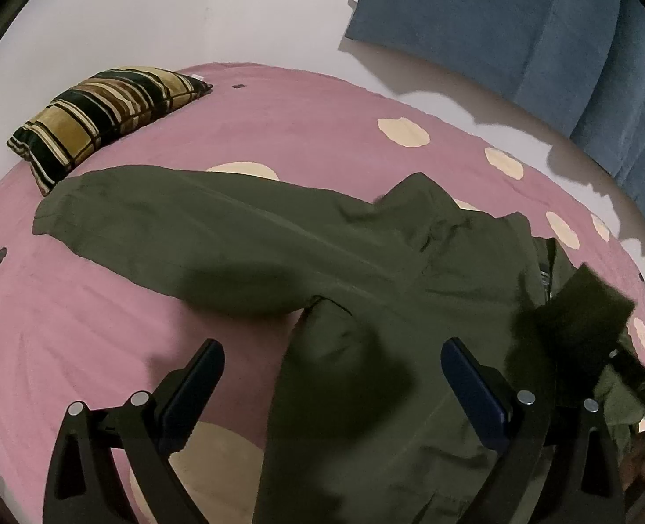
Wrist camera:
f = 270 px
[request] Where along the depth axis is pixel (484, 66), counting from the camera (m)?
[reply] 0.442 m.
[request] closer to camera: pixel (269, 446) or pixel (530, 352)?
[reply] Pixel (269, 446).
[request] Distance, pixel (269, 446) to pixel (217, 160) (m)?
[reply] 0.306 m.
[request] which one is more distant pixel (217, 160) or pixel (411, 457)
[reply] Pixel (217, 160).
[request] depth from camera for pixel (524, 279)
[m]
[reply] 0.253 m.
[request] How far is pixel (555, 364) from me, looking through this camera (m)?
[reply] 0.186 m.
